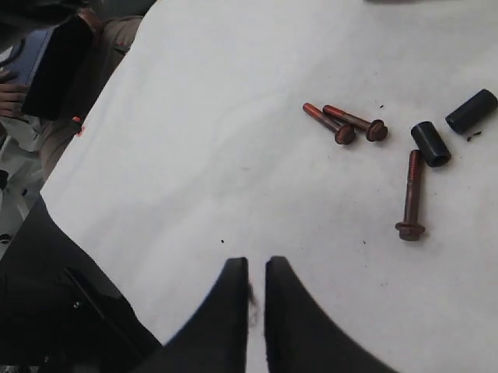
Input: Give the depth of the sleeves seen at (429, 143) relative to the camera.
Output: 29.7 cm
